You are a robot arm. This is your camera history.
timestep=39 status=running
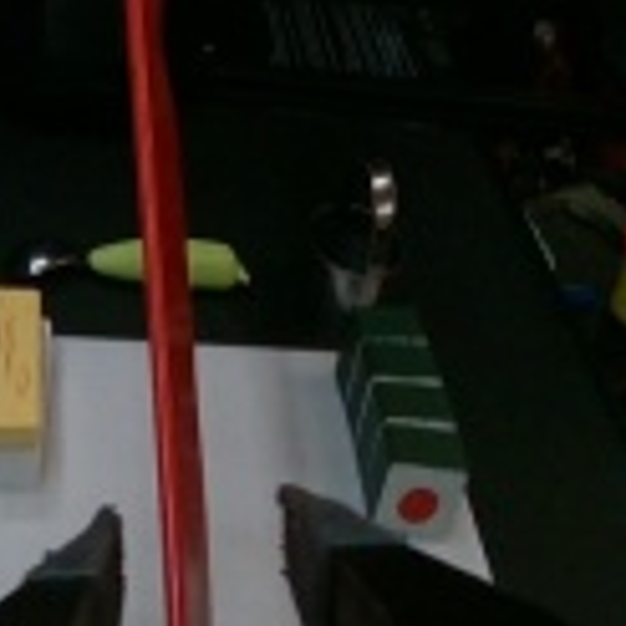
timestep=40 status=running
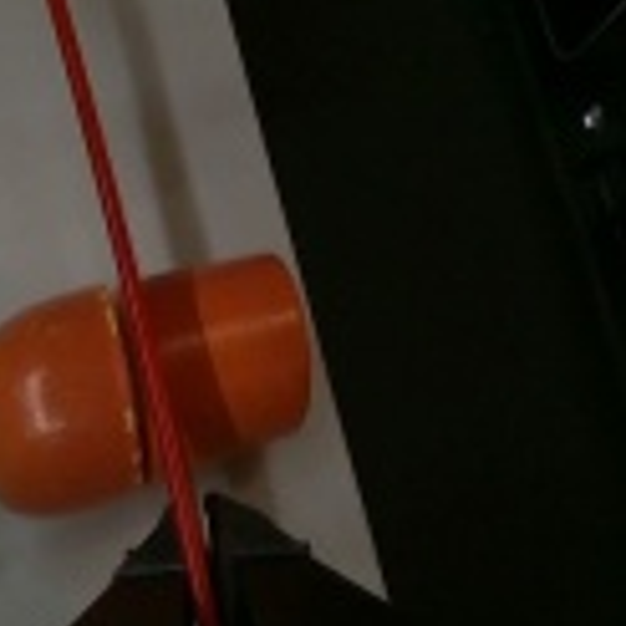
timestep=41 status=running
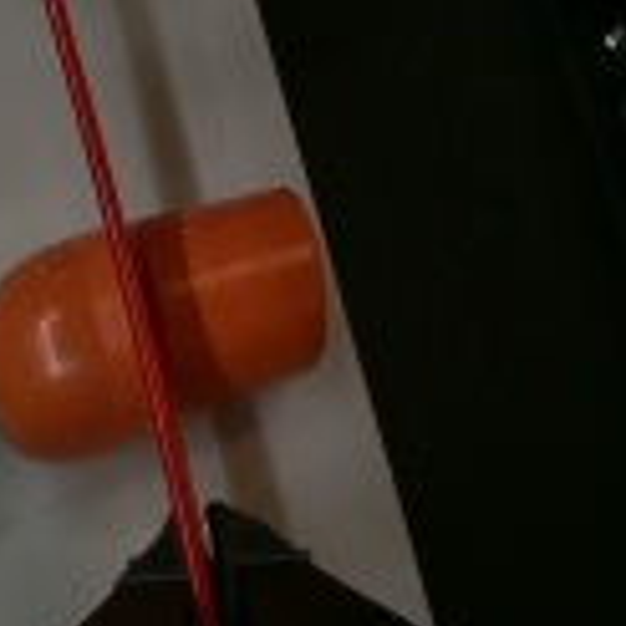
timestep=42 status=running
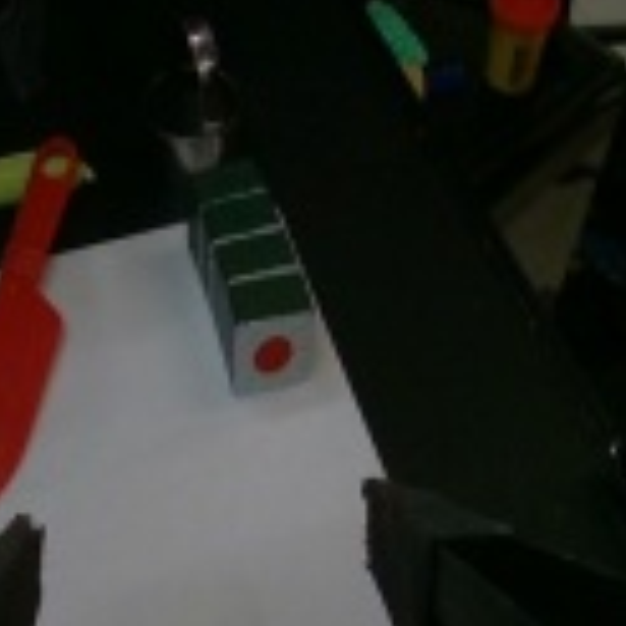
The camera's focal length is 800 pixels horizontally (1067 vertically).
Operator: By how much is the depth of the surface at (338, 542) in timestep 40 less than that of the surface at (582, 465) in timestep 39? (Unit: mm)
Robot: 232 mm
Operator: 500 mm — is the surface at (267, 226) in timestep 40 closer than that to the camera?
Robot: yes
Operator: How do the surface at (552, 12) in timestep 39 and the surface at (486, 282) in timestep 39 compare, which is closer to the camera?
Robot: the surface at (486, 282) in timestep 39
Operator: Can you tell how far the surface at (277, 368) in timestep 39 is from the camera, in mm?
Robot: 432 mm
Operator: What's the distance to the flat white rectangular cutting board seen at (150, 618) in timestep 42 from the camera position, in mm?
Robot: 311 mm
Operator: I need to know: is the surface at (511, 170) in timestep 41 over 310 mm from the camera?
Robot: no
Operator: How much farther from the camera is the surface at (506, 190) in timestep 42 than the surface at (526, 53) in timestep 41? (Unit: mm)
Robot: 567 mm
